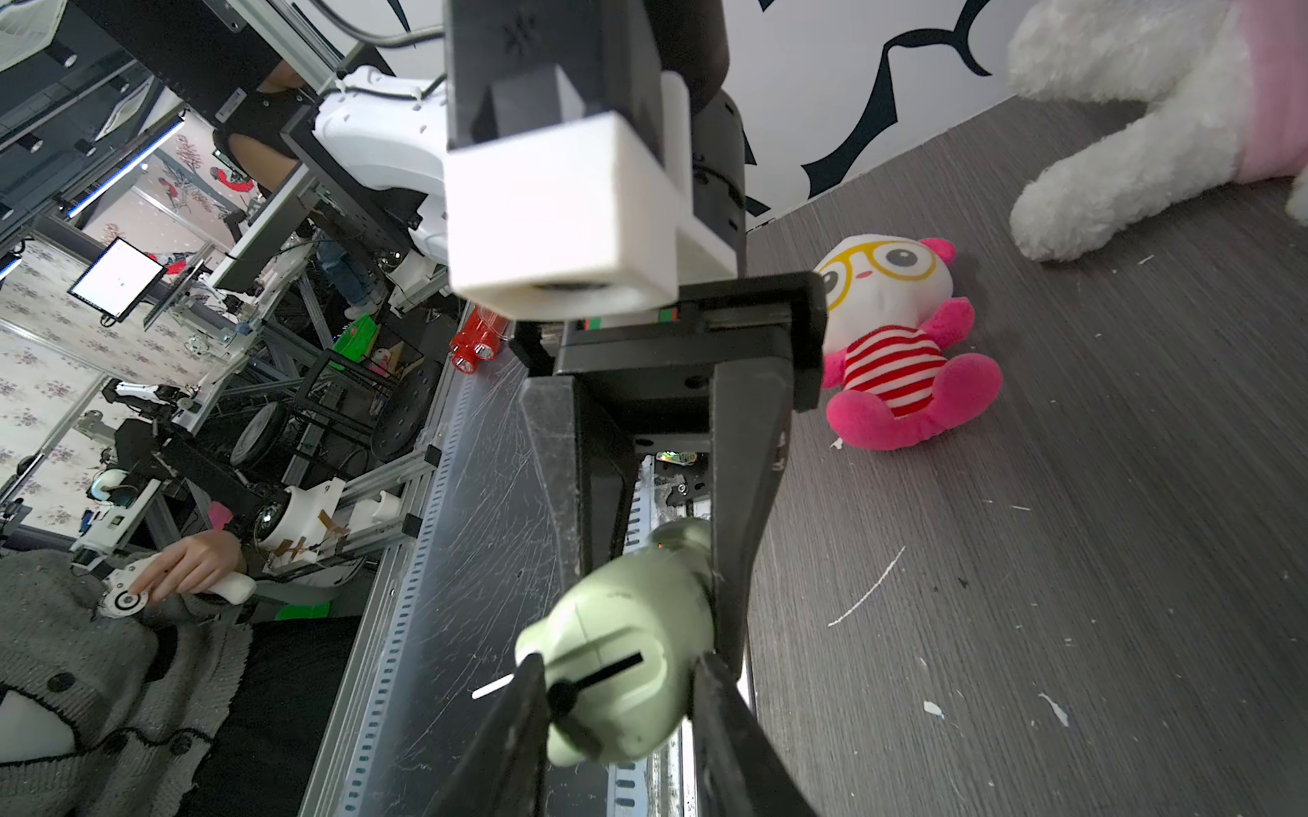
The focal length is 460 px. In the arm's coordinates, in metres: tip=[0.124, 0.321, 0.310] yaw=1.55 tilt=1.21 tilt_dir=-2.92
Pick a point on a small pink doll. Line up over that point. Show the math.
Small pink doll: at (892, 346)
Going straight down, the gripper lands at: (632, 673)
Gap right in the picture ≈ 0.094 m
Gap up in the picture ≈ 0.235 m
Picture right, in the arm's axes = (cos(yaw), sin(yaw)) = (cos(1.55), sin(1.55)) = (0.021, 1.000)
Picture up, in the arm's axes = (-sin(yaw), cos(yaw)) = (-1.000, 0.021)
Move = gap right × picture right + gap up × picture up = 0.094 × (0.021, 1.000) + 0.235 × (-1.000, 0.021) = (-0.233, 0.099) m
Target = tip + move = (0.124, 0.321) + (-0.233, 0.099) = (-0.109, 0.420) m
Distance to move = √((-0.233)² + 0.099²) = 0.253 m
Lined up before moving (within 0.02 m)? 0.253 ≥ 0.02, so no
